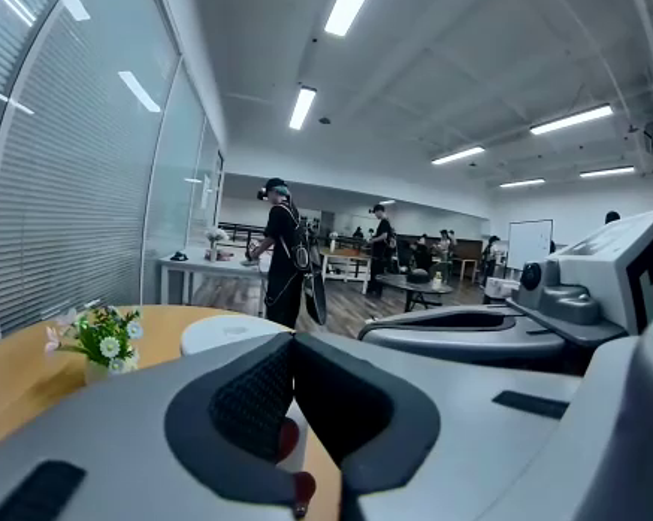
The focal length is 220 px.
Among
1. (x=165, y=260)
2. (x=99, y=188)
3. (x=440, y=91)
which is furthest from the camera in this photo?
(x=440, y=91)

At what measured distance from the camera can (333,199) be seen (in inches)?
181.20

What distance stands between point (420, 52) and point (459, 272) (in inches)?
184.56

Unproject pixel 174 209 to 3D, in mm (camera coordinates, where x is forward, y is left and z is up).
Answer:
(1651, 1320, 416)

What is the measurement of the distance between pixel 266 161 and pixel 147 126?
330.2cm

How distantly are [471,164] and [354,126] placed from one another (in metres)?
2.941

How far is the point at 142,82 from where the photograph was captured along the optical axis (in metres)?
0.714

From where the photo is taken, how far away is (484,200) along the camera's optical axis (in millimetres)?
5514

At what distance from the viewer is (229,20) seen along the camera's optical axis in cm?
148.4

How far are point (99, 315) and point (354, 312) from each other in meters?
3.126

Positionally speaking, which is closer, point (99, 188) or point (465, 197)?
point (99, 188)

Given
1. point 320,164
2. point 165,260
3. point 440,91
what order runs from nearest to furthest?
point 165,260 → point 440,91 → point 320,164

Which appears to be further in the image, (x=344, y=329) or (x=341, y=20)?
(x=344, y=329)

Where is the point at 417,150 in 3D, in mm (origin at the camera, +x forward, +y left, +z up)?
(4763, -2184, 2478)

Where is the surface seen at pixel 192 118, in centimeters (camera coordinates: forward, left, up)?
(157.3, 120.8, 128.7)

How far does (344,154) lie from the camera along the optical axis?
4375 mm

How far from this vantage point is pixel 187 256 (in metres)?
1.814

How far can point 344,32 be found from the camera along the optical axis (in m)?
1.278

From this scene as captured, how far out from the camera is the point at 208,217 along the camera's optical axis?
3.063 meters

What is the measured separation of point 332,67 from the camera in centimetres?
256.9

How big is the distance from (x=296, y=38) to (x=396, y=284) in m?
3.017

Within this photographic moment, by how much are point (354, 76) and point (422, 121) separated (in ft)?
5.963

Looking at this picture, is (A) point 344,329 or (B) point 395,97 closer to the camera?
(A) point 344,329
